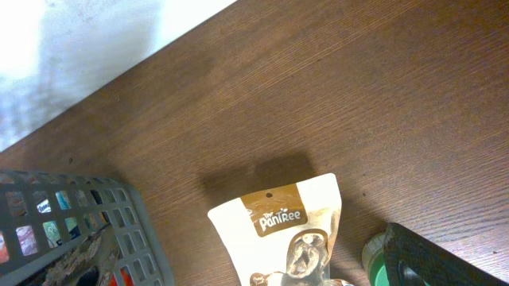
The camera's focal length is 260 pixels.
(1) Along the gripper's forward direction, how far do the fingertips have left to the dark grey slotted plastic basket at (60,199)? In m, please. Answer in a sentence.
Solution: In the pointing direction, the distance still to close between the jaws and the dark grey slotted plastic basket is 0.151 meters.
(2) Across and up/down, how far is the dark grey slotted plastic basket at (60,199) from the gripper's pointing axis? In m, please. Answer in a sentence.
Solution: To center the dark grey slotted plastic basket at (60,199) on the tool axis, the gripper moves 0.207 meters left and 0.099 meters down.
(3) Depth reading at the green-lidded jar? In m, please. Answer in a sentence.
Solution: Seen from the camera, the green-lidded jar lies at a depth of 0.280 meters.
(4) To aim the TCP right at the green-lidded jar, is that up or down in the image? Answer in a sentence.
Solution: The gripper, to aim squarely at the green-lidded jar, must move in the image down.
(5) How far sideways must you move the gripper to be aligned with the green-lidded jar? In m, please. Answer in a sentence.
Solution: For the fingers to line up with the green-lidded jar, the hand should shift 0.130 meters right.
